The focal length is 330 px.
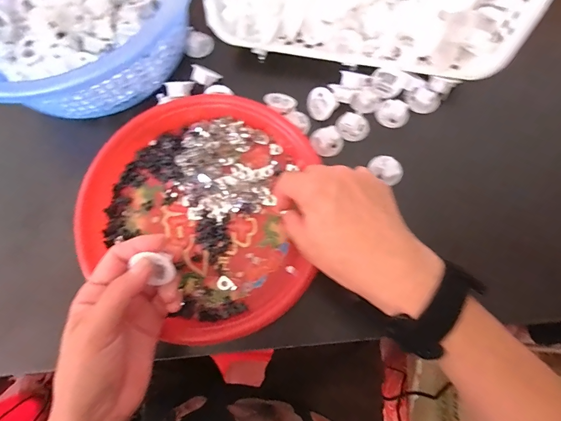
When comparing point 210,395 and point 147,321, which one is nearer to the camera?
point 147,321

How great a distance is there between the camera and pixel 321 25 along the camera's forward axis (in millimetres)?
346

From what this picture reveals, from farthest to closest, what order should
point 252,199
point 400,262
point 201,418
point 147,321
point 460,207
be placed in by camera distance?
point 201,418 > point 460,207 > point 252,199 > point 147,321 > point 400,262

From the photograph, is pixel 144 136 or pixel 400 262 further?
pixel 144 136

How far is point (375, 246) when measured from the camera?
0.213m

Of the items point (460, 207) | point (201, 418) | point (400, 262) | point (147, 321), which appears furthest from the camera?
point (201, 418)

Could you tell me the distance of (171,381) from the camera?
0.490m

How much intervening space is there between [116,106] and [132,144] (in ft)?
0.157

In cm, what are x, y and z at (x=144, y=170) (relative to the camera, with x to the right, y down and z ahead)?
(-14.6, -4.3, 35.6)

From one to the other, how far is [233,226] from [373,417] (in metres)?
0.351

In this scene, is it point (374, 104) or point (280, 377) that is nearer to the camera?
point (374, 104)

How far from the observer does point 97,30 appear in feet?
1.166

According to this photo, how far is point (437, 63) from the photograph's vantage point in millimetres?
354

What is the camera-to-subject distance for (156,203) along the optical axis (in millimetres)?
346

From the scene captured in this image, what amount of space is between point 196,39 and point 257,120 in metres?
0.128

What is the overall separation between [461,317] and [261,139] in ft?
0.830

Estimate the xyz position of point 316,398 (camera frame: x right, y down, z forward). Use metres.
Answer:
(0.048, 0.256, 0.456)

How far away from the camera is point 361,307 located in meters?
0.320

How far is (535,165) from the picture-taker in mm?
377

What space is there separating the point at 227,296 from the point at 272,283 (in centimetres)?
4.5

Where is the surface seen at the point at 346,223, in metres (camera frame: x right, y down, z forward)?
(0.044, 0.009, 0.223)

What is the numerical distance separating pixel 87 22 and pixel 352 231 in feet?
1.163

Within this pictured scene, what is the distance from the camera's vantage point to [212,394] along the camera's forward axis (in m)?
0.486
